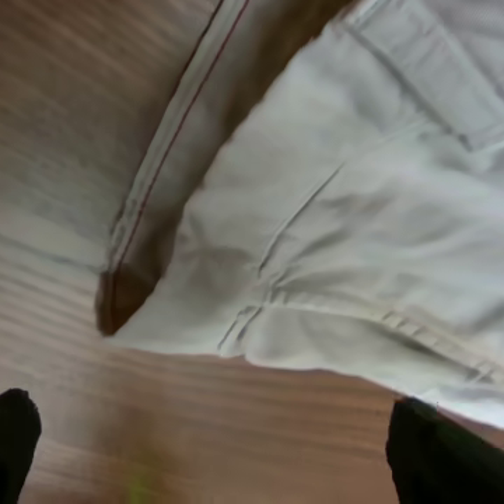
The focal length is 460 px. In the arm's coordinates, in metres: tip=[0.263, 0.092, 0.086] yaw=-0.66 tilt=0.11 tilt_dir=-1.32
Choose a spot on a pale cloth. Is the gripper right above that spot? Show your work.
Pale cloth: pixel (416, 249)
Where the gripper would land: (192, 214)
Offset right in the image ≈ 0.097 m
Offset up in the image ≈ -0.020 m
Image right, in the arm's axes = (cos(yaw), sin(yaw)) = (cos(-0.66), sin(-0.66)) = (0.790, -0.613)
Image up, in the arm's axes = (-sin(yaw), cos(yaw)) = (0.613, 0.790)
Move = offset right · image right + offset up · image up = 0.097 · (0.790, -0.613) + (-0.020) · (0.613, 0.790) = (0.064, -0.075) m
New position = tip + move = (0.263, 0.092) + (0.064, -0.075) = (0.327, 0.017) m
Length of the move = √(0.064² + (-0.075)²) = 0.099 m
Lined up (within 0.02 m)? 0.099 ≥ 0.02, so no
